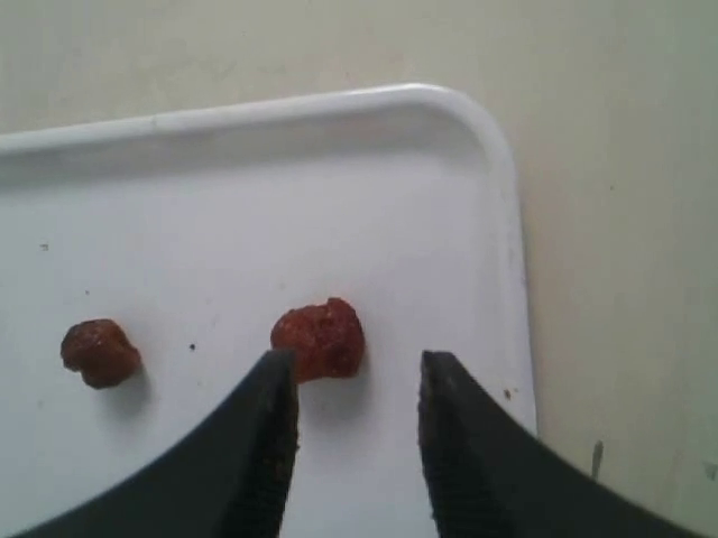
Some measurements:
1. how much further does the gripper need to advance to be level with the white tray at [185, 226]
85 millimeters.
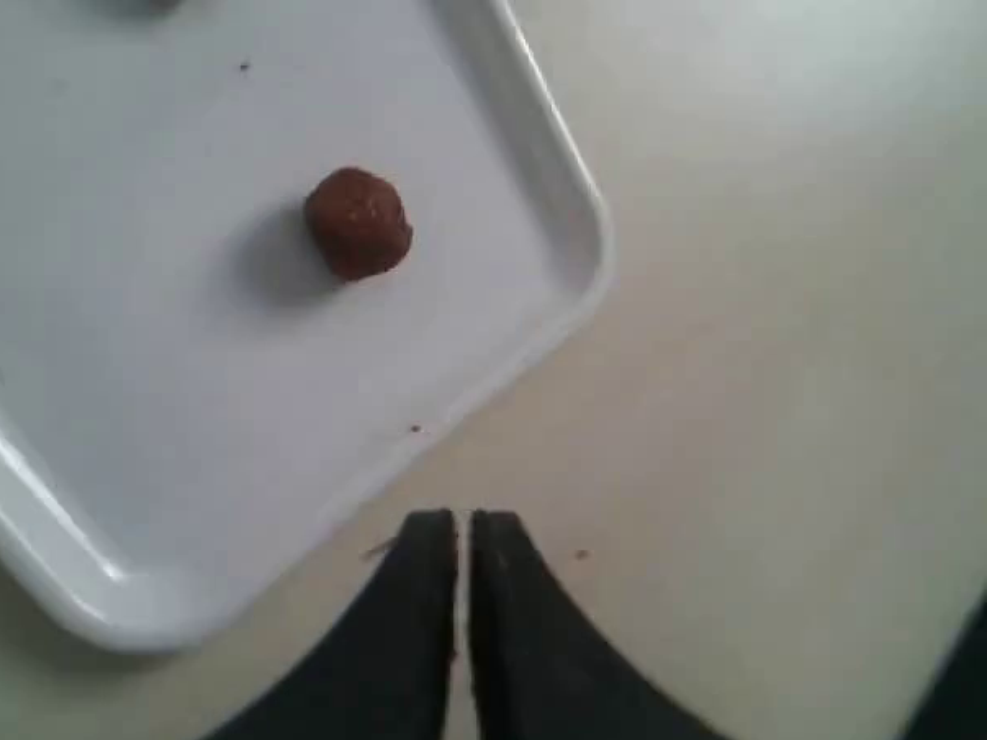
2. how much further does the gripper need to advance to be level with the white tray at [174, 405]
94 millimeters.
